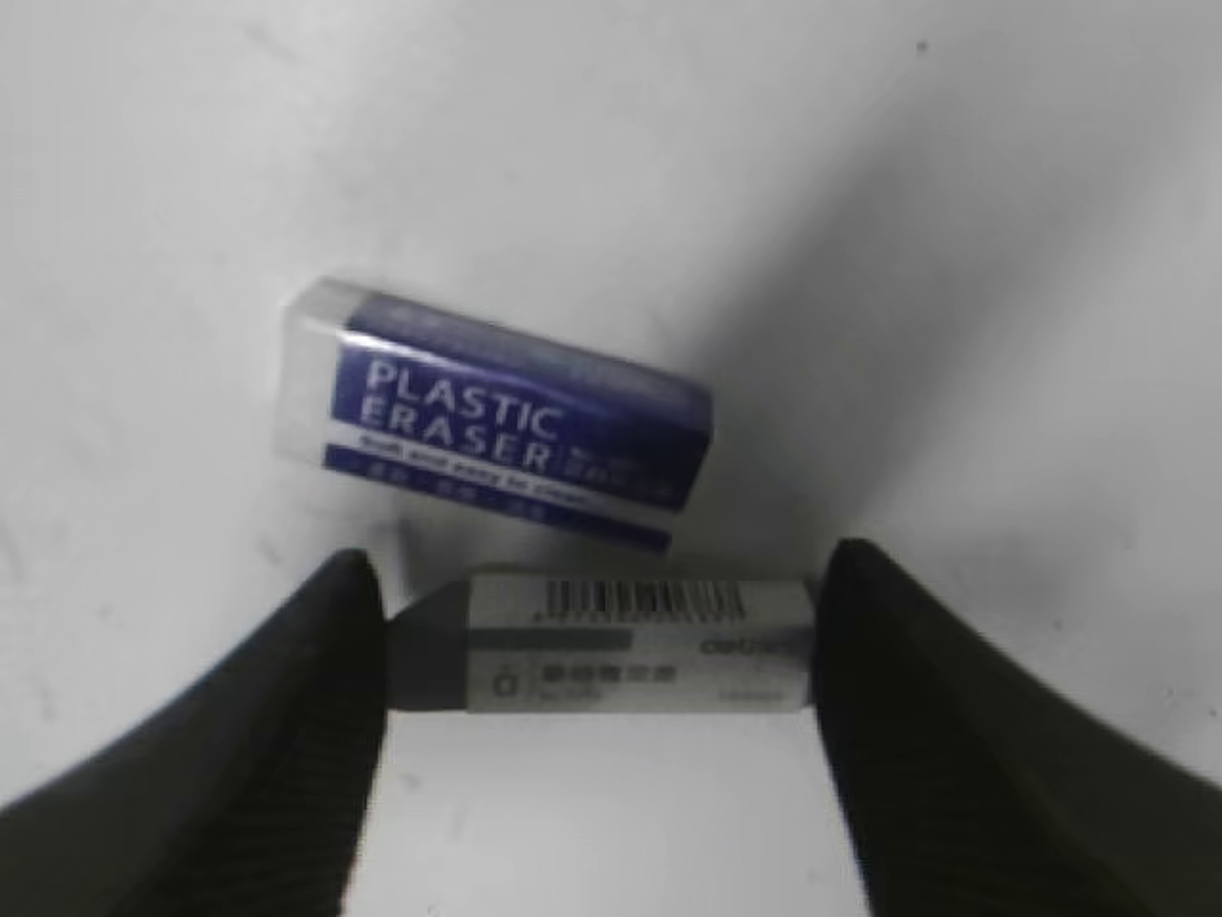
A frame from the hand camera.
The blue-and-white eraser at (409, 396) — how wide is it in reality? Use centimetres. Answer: approximately 2.2 centimetres
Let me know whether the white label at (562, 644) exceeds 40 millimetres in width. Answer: no
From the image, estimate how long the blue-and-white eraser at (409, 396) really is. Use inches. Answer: approximately 2.0 inches
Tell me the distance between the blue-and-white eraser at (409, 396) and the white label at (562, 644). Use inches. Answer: approximately 1.4 inches
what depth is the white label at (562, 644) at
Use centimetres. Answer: approximately 11.3 centimetres
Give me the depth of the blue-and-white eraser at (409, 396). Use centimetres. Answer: approximately 10.8 centimetres
